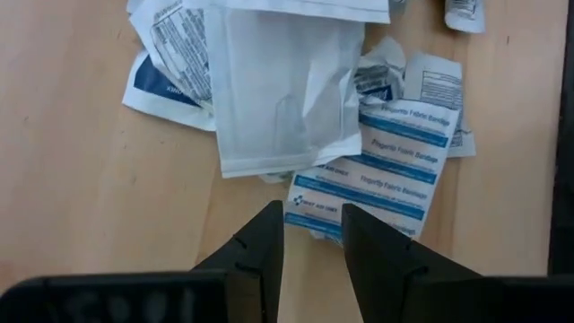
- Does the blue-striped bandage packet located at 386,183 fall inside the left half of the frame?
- No
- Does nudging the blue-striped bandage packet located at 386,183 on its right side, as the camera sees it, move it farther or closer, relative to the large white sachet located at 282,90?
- Closer
